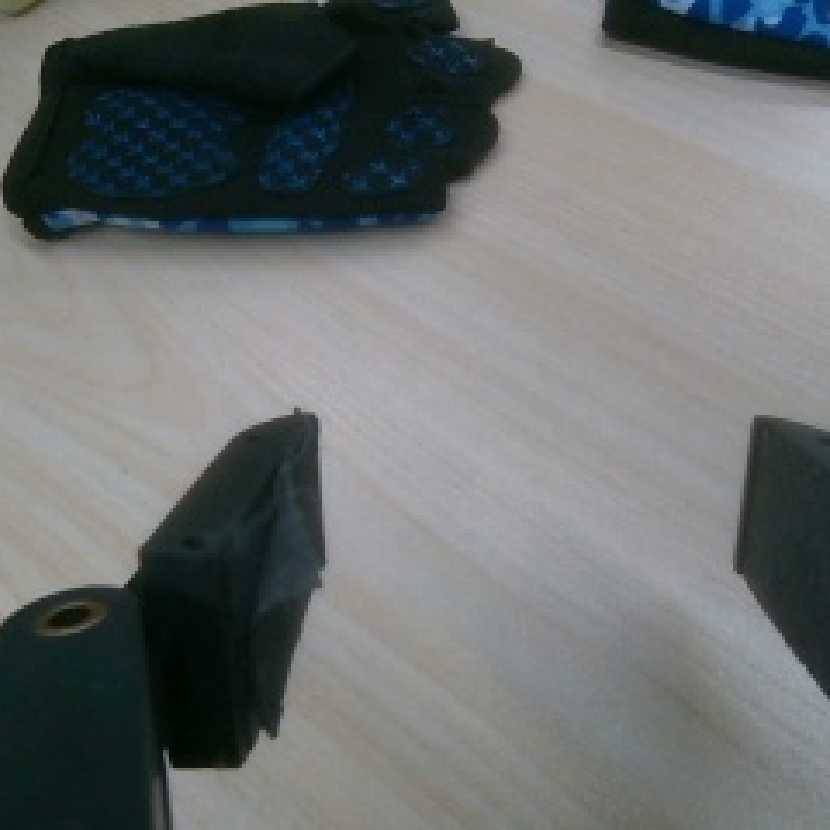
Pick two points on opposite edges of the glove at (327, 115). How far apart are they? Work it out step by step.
Physical size ≈ 11.9 cm
Endpoints: (34, 123), (490, 111)
Size in the image = √((490 − 34)² + (123 − 111)²) = 456 px
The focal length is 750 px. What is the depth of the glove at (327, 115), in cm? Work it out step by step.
Depth = focal length × physical size ÷ size in the image = 750 × 11.9 ÷ 456 = 19.6 cm
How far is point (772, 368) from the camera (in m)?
0.15
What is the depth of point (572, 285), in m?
0.17
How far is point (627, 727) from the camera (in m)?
0.12
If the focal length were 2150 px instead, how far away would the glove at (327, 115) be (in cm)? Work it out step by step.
Depth = focal length × physical size ÷ size in the image = 2150 × 11.9 ÷ 456 = 56.1 cm
